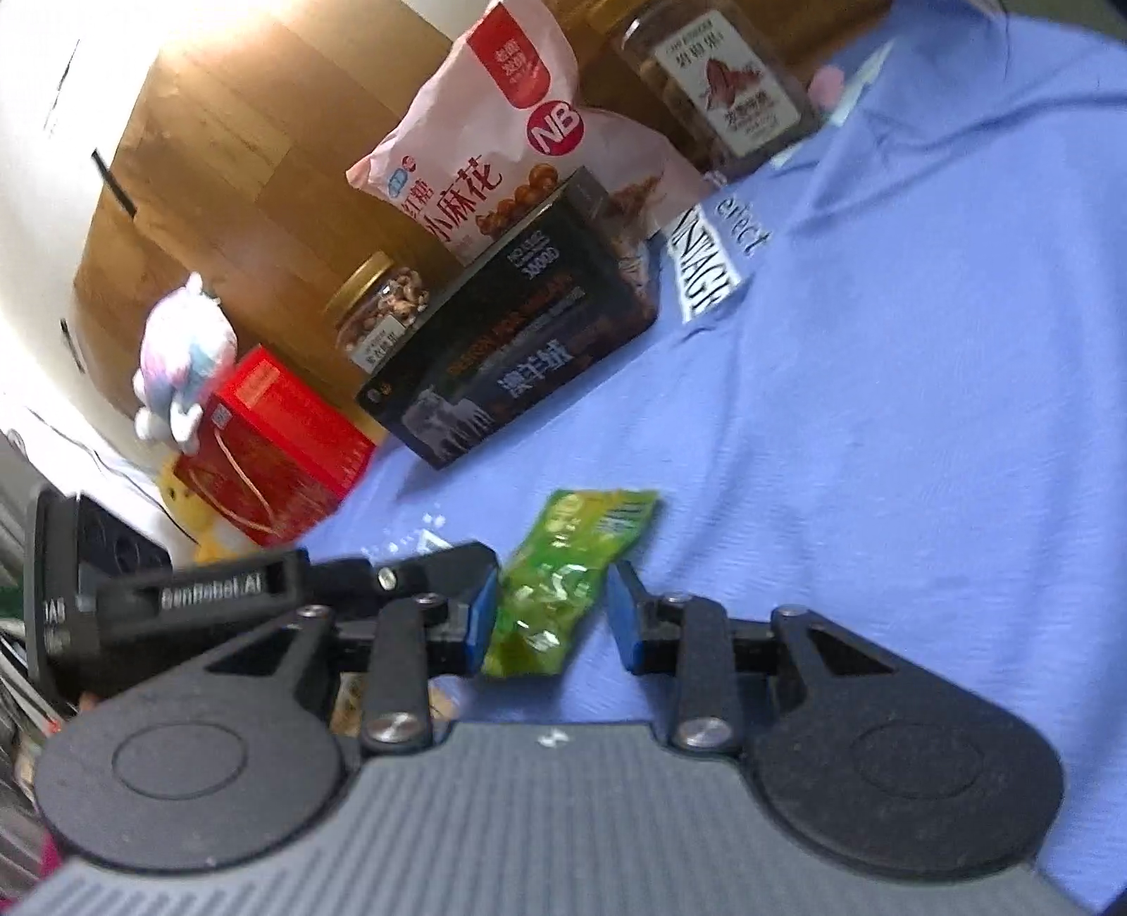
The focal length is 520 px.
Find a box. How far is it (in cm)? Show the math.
Position in the image: (522, 353)
Edges: (462, 275), (562, 385)
Size in the image = √((562 − 462)² + (385 − 275)²) = 149 px
True size ≈ 8.5 cm
Distance = focal length × true size / size in the image = 520 × 8.5 / 149 = 29.7 cm
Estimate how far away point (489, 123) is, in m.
0.332
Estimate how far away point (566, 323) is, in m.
0.275
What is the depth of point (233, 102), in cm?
36.0
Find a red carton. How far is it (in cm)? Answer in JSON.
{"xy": [275, 437], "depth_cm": 49.0}
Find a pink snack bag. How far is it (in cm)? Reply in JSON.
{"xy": [480, 141], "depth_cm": 33.9}
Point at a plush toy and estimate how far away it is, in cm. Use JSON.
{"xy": [184, 360], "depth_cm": 43.7}
